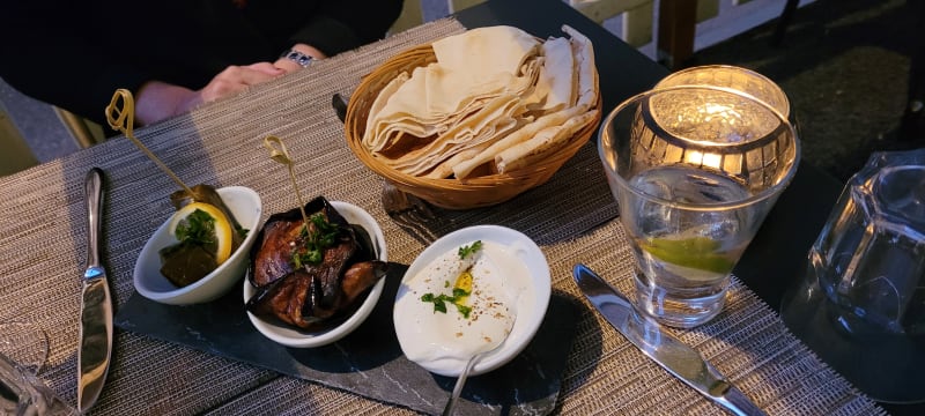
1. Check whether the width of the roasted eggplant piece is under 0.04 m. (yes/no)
No.
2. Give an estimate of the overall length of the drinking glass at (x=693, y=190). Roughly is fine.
Roughly 0.12 m.
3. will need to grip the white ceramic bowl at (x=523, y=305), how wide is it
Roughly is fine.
Roughly 0.09 m.
